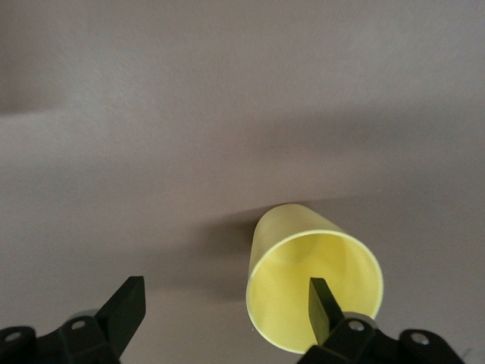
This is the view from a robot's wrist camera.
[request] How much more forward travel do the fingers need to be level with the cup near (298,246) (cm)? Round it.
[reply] 7 centimeters
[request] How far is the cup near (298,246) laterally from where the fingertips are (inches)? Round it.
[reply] Right by 2 inches
